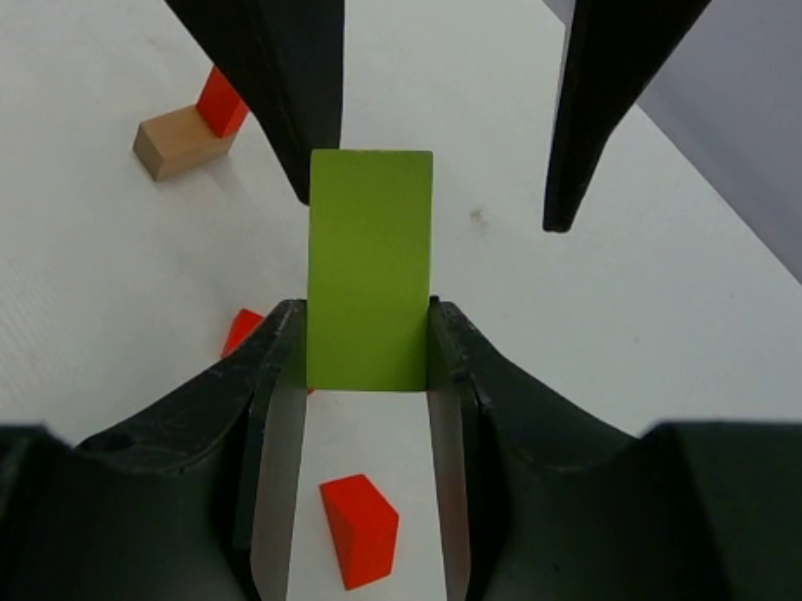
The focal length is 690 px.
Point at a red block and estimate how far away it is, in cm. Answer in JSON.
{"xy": [364, 518], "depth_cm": 31.0}
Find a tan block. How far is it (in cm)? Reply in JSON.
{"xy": [175, 141], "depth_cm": 36.0}
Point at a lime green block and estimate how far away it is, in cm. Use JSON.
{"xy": [368, 196], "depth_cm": 13.8}
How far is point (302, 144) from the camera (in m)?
0.146
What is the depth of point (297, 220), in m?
0.398
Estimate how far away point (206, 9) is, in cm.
12.3
